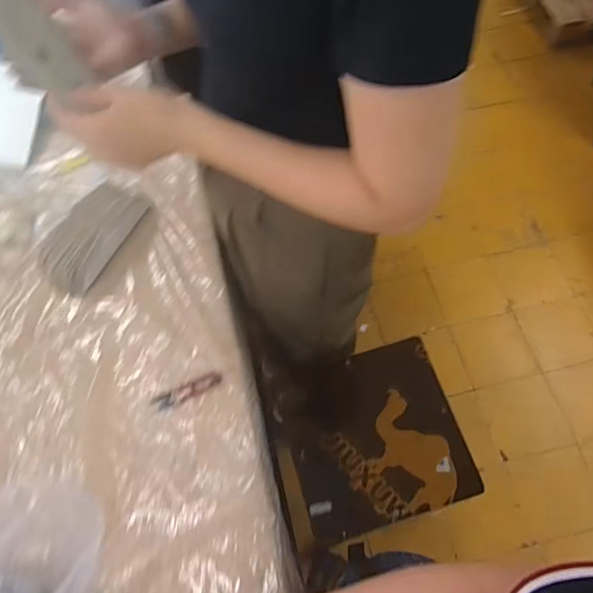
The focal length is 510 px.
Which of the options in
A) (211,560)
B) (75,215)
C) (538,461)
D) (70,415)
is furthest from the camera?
(538,461)

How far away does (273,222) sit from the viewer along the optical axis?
0.61 metres

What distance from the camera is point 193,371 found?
72.0 cm

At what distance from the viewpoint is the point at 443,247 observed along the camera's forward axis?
1582mm

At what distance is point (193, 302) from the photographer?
0.76 m

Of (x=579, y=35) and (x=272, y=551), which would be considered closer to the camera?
(x=272, y=551)

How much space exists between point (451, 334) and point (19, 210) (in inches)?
43.93

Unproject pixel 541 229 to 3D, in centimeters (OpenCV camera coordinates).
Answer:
(75.8, -20.8, 157.8)

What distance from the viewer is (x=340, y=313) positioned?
0.79 metres

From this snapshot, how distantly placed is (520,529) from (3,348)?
1.22 metres

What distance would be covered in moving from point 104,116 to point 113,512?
472 millimetres

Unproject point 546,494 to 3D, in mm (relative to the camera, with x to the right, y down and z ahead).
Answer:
(632, 500, 1291)

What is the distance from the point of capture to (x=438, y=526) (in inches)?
50.80

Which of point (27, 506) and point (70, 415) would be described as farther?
point (70, 415)

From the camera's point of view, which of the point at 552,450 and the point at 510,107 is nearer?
the point at 552,450

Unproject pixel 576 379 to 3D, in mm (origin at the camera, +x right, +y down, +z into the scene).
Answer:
(747, 221, 1362)

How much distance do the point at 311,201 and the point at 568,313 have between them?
121.2cm

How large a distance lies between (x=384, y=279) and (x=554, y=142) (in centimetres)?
84.8

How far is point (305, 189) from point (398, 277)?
113.8 cm

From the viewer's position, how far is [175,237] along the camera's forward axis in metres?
0.81

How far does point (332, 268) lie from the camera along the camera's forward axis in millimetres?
665

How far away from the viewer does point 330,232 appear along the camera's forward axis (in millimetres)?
613

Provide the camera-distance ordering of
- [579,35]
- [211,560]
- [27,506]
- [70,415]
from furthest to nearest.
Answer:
[579,35]
[70,415]
[211,560]
[27,506]
